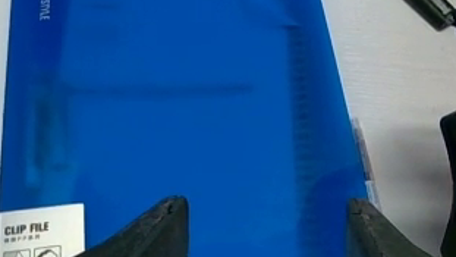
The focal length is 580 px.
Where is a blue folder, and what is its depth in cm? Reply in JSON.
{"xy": [170, 69], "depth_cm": 42.4}
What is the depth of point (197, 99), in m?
0.414
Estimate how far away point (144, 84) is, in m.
0.416
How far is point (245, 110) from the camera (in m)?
0.413
